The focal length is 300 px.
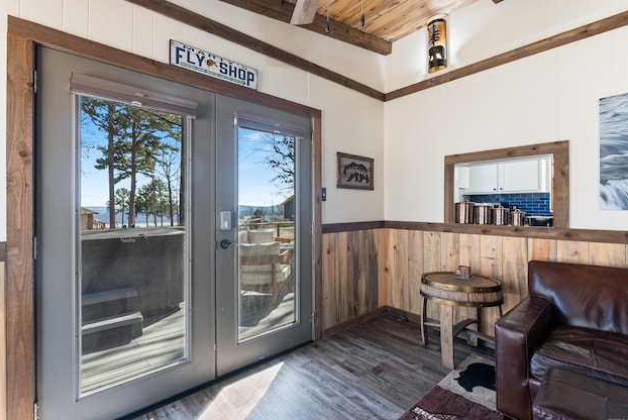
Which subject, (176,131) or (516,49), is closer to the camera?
(176,131)

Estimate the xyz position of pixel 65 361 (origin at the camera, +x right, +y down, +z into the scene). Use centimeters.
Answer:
(-141, 86, 170)

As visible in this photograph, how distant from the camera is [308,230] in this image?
2.92 m

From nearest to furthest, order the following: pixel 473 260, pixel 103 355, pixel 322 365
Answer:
pixel 103 355 < pixel 322 365 < pixel 473 260

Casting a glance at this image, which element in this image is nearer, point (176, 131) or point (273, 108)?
point (176, 131)

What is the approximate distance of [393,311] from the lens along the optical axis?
143 inches

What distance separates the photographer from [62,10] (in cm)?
168

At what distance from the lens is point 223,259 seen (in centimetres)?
233

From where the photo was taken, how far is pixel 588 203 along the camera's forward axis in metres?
2.40

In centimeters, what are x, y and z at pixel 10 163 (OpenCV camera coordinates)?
(-157, -24, 154)

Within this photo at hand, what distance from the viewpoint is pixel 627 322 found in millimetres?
1992

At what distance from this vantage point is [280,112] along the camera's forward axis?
2.69 metres

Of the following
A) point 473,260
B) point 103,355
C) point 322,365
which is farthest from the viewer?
point 473,260

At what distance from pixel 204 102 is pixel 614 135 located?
307 centimetres

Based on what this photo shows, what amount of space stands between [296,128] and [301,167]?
353 mm

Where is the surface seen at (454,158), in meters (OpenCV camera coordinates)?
(1.46, -0.54, 3.14)

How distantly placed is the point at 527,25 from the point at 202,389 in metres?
4.03

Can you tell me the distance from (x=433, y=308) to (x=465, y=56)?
8.72 ft

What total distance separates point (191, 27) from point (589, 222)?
3.37 metres

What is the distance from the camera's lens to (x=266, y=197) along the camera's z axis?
103 inches

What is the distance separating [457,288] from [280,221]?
62.5 inches

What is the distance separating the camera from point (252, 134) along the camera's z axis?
252cm

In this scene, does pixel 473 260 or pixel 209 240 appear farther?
pixel 473 260
